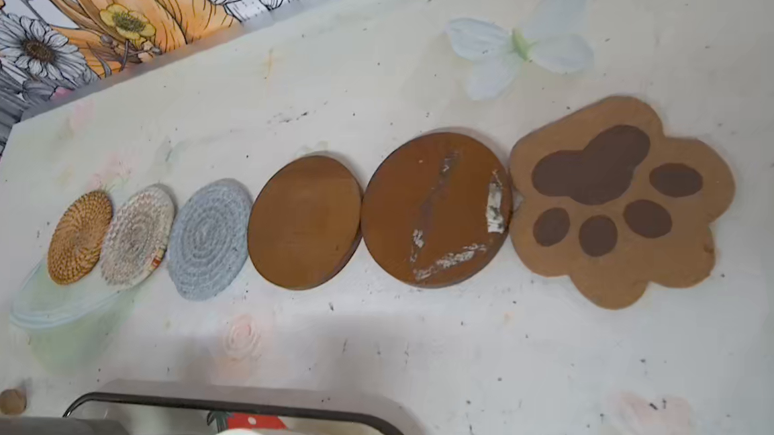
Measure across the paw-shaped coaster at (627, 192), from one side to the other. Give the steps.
Actual size ≈ 10.9 cm
Opposite edges: (574, 283), (659, 119)
Apparent size = sqrt((659 - 574)^2 + (283 - 119)^2) = 185 px
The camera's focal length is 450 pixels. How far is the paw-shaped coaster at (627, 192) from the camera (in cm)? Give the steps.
Depth = focal length * actual size / apparent size = 450 * 10.9 / 185 = 26.5 cm
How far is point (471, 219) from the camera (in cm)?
30.4
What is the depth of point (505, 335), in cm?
28.1
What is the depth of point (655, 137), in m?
0.273
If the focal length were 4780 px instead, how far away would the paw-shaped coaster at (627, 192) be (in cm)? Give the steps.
Depth = focal length * actual size / apparent size = 4780 * 10.9 / 185 = 281.6 cm
